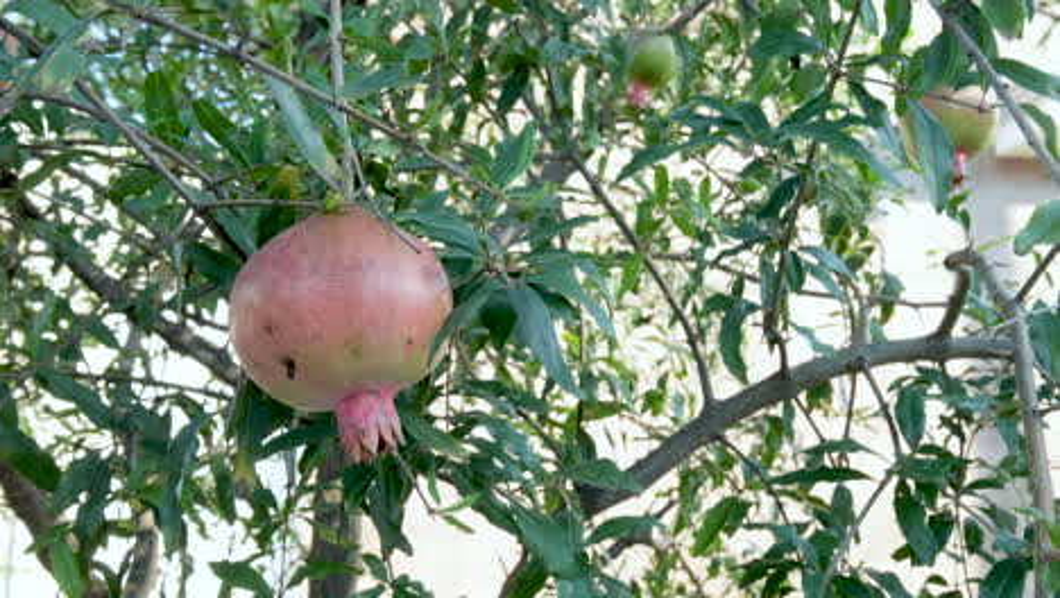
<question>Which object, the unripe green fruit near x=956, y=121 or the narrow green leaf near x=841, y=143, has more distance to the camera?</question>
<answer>unripe green fruit</answer>
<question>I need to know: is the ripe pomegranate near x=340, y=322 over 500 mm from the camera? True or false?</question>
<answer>True</answer>
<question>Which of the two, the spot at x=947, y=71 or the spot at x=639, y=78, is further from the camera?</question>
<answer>spot at x=639, y=78</answer>
